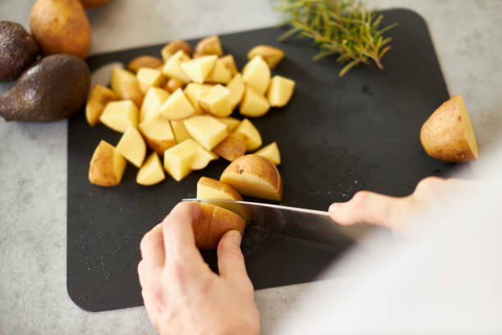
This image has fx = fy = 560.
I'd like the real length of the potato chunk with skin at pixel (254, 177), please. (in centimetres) Probably 5.6 centimetres.
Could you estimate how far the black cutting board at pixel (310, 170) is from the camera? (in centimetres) The depth is 56.7 centimetres.
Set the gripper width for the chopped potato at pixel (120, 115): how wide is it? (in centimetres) Somewhere near 3.2 centimetres.
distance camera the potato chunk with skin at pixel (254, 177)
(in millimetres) Somewhere near 519 millimetres.
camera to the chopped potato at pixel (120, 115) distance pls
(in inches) About 22.8 inches from the camera.
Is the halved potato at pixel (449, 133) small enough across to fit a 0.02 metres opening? No
